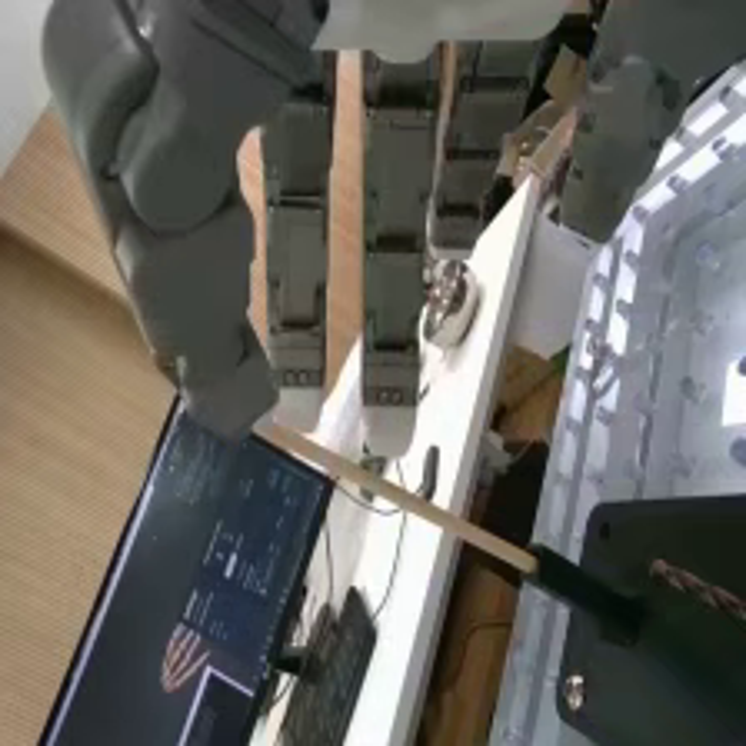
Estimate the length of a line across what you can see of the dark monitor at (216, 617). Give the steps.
Physical size ≈ 31.7 cm
Opposite edges: (107, 573), (280, 643)
Apparent size = √((280 − 107)² + (643 − 573)²) = 187 px
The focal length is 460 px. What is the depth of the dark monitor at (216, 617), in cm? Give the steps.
Depth = focal length × physical size / apparent size = 460 × 31.7 / 187 = 78.0 cm
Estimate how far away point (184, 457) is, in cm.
83.0
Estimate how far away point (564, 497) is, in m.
0.240
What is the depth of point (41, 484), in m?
2.237
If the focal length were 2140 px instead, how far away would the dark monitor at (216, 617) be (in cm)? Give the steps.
Depth = focal length × physical size / apparent size = 2140 × 31.7 / 187 = 362.8 cm
